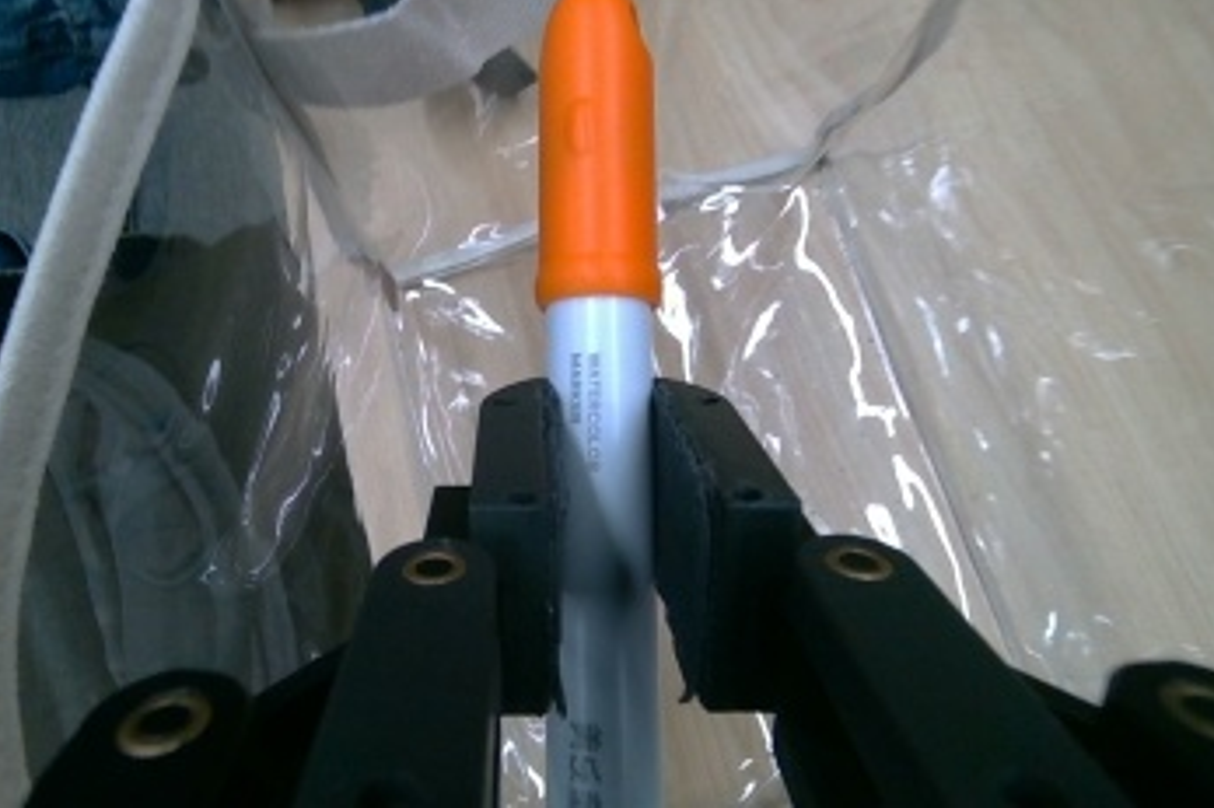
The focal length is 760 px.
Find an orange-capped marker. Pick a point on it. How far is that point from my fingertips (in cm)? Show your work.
Where the fingertips would meet: pixel (593, 432), depth ≈ 11.2 cm
Orange-capped marker: pixel (600, 204), depth ≈ 12.5 cm
Ahead = object depth - fingertip depth = 12.5 - 11.2 = 1.3 cm
Right of the fingertips ≈ 0.2 cm
Down from the fingertips ≈ -3.7 cm
Distance = sqrt(ahead^2 + right^2 + down^2) = sqrt(1.3^2 + 0.2^2 + (-3.7)^2) = 3.9 cm
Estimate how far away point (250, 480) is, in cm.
33.6
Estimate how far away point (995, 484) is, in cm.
29.1
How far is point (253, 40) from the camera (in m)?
0.143
